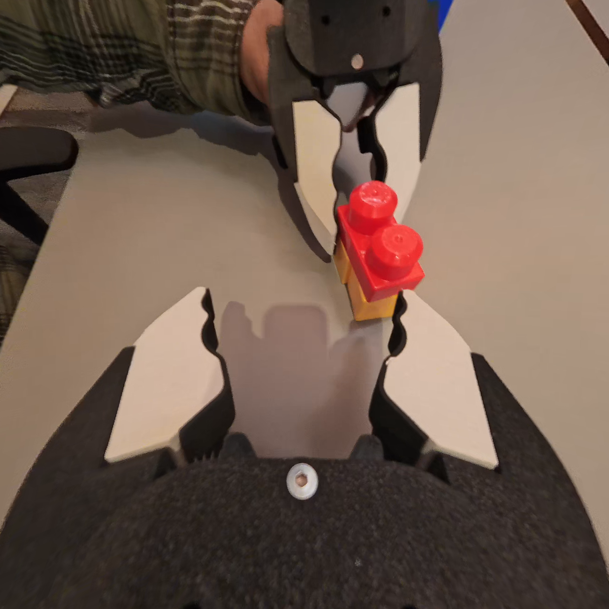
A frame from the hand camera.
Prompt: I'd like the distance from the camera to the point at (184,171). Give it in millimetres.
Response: Depth: 256 mm.

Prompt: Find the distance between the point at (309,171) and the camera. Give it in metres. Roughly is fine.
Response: Approximately 0.16 m.

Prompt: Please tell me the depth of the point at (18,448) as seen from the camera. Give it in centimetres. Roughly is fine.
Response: Somewhere near 17 cm.

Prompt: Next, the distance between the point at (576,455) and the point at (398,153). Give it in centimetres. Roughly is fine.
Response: Approximately 22 cm.

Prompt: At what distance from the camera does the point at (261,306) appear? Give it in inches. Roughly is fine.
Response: It's roughly 8 in from the lens.

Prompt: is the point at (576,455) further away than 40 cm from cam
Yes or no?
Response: No.

